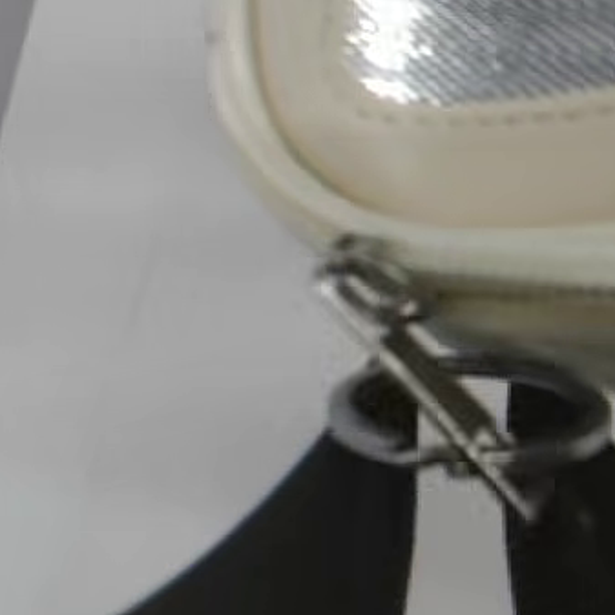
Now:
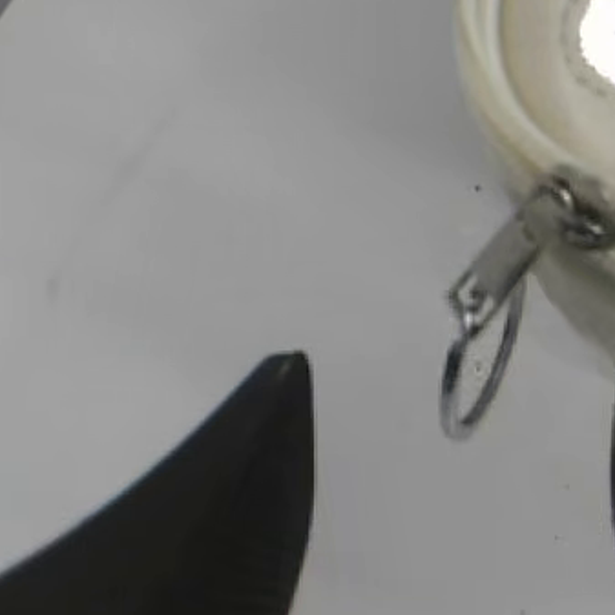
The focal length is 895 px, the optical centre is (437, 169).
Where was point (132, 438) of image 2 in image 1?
hidden
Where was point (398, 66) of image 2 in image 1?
hidden
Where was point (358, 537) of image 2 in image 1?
out of view
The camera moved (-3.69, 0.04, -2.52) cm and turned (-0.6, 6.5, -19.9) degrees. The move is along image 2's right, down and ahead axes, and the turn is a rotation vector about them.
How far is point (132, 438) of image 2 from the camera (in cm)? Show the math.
Match in image 1: hidden, so can't triangulate
Depth ≈ 26.9 cm
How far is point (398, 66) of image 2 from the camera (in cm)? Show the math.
Match in image 1: hidden, so can't triangulate
Depth ≈ 29.7 cm
